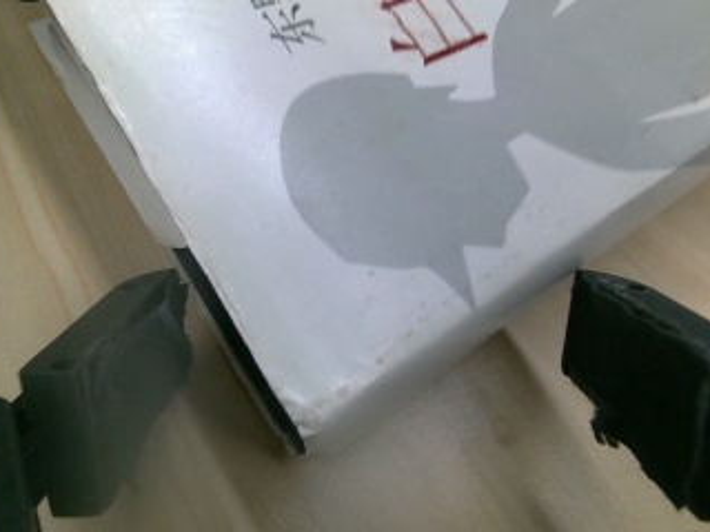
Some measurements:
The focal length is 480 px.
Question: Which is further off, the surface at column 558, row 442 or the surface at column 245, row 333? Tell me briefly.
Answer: The surface at column 558, row 442 is more distant.

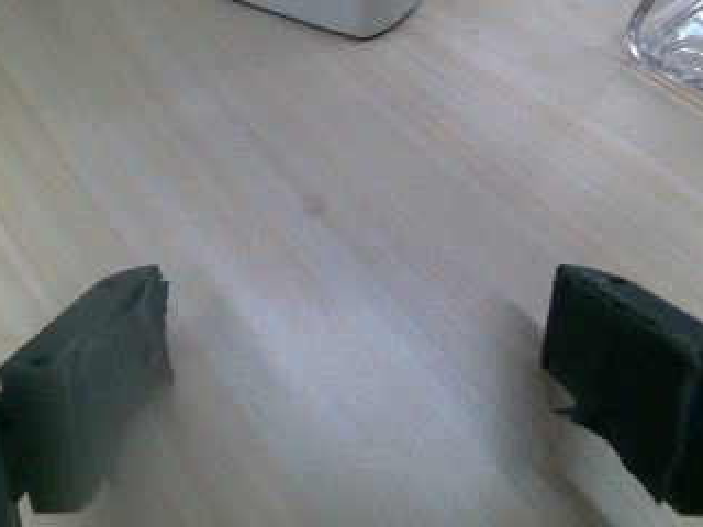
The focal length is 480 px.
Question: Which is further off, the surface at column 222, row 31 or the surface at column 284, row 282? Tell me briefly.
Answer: The surface at column 222, row 31 is more distant.

